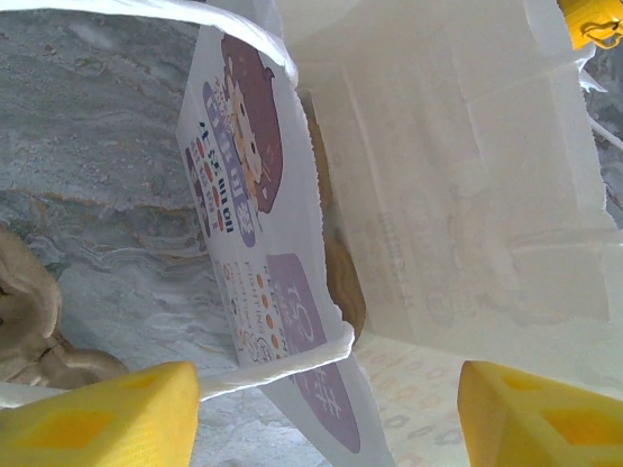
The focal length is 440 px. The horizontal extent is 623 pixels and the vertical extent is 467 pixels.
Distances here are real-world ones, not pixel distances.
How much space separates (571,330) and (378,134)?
169mm

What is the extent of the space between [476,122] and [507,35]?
4.5 cm

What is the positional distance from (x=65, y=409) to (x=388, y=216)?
0.876ft

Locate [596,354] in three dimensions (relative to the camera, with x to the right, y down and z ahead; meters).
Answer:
(0.122, 0.052, 0.185)

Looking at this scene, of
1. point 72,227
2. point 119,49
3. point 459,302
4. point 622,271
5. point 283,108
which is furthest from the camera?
point 119,49

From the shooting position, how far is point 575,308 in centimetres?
19.2

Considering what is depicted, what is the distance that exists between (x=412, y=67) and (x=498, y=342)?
0.163m

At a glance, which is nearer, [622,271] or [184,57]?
[622,271]

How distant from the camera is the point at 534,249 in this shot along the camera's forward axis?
0.207 metres

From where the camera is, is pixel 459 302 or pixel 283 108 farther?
pixel 459 302

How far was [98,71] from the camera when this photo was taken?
0.358 meters

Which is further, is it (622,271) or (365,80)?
(365,80)

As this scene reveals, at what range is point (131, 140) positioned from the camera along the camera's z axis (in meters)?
0.363

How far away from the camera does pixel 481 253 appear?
241mm

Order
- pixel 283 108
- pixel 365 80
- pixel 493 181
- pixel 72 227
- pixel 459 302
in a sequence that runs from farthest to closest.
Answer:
pixel 72 227, pixel 365 80, pixel 459 302, pixel 493 181, pixel 283 108

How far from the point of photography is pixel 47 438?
0.067 m

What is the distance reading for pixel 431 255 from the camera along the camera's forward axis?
0.925 feet

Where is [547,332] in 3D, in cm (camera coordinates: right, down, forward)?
(11.3, 4.7, 20.8)

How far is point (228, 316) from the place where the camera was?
36.5 cm

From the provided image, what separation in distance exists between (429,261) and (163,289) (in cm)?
21.4

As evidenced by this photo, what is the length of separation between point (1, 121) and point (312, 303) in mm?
312

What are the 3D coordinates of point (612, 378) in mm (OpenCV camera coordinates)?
(124, 60, 179)

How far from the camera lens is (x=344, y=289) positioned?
1.239 feet
